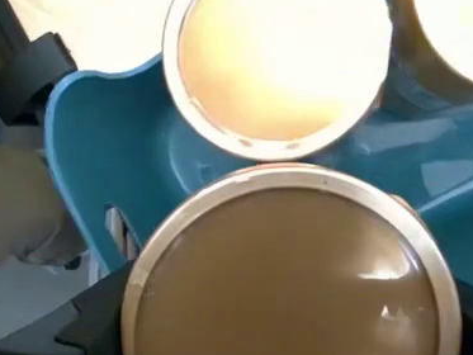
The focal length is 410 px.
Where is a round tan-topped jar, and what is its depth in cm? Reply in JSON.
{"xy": [293, 296], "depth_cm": 7.7}
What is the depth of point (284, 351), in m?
0.077
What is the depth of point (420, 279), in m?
0.073
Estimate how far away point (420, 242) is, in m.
0.073
